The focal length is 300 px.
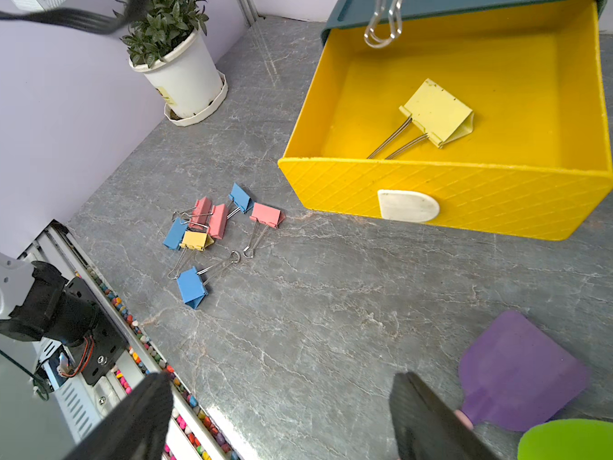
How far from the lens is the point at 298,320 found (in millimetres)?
382

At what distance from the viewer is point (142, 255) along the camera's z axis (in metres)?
0.502

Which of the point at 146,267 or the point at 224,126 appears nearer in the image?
the point at 146,267

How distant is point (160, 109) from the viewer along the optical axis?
0.694 meters

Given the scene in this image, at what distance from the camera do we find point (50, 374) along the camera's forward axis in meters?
0.434

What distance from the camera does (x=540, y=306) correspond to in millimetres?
330

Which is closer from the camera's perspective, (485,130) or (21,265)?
(485,130)

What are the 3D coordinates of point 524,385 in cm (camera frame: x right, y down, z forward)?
(18.8, 12.6, 29.0)

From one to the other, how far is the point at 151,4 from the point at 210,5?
0.725 feet

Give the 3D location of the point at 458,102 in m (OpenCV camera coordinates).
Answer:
(0.117, -0.093, 0.247)

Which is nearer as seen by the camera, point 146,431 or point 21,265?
point 146,431

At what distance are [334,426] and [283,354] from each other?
0.287ft

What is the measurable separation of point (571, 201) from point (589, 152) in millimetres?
30

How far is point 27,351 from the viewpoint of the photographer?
1.528 ft

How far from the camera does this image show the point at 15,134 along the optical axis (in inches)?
20.25

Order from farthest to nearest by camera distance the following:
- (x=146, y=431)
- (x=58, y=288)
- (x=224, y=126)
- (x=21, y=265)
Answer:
1. (x=224, y=126)
2. (x=58, y=288)
3. (x=21, y=265)
4. (x=146, y=431)

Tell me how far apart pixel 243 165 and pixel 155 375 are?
480 millimetres

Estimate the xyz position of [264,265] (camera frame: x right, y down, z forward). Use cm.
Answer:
(-6.2, 4.6, 43.2)

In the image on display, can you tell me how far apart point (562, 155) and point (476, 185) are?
87 millimetres

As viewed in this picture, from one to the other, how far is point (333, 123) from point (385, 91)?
0.056 meters

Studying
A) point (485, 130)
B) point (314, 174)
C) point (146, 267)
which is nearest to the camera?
point (314, 174)

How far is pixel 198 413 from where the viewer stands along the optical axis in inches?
14.62

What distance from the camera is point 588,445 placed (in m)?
0.266
